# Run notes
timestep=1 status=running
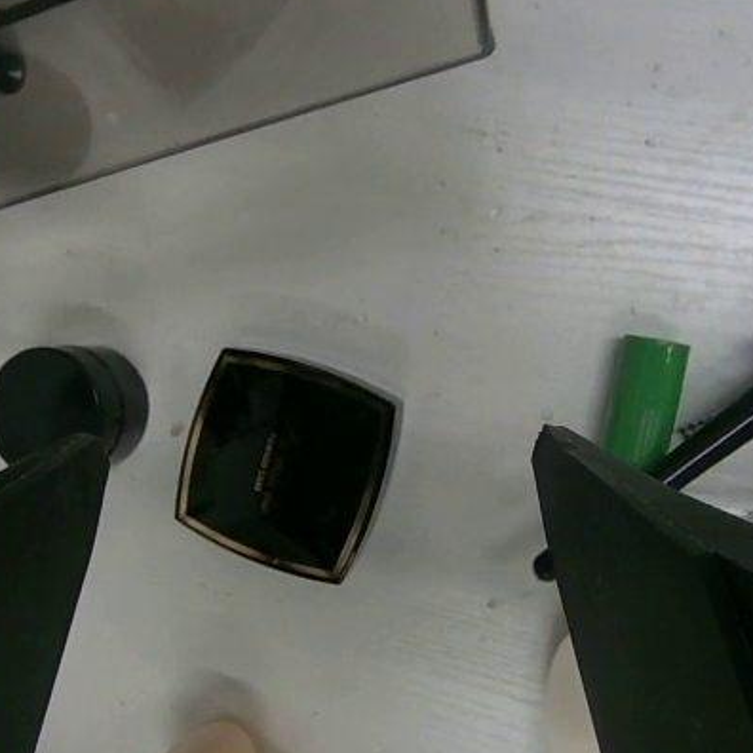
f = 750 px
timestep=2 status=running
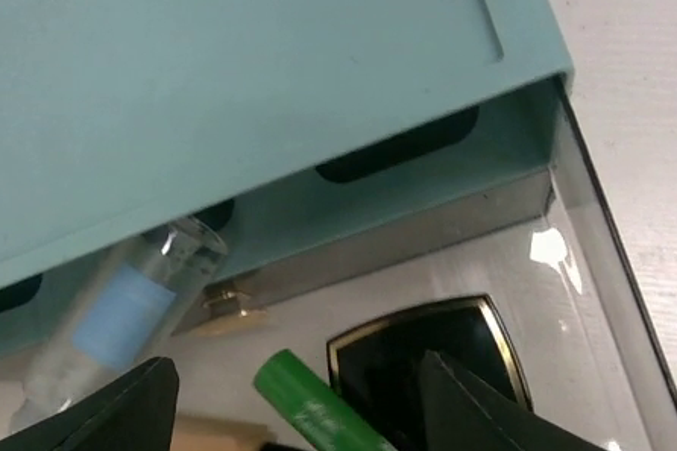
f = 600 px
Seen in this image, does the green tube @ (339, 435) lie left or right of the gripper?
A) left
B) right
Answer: B
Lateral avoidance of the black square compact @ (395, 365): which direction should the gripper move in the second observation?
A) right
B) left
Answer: B
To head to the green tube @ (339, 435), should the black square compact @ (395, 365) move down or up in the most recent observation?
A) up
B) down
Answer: B
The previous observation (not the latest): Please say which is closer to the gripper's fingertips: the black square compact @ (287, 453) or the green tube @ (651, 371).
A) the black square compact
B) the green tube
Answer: A
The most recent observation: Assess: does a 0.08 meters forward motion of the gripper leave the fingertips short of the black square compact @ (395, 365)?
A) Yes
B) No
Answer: B
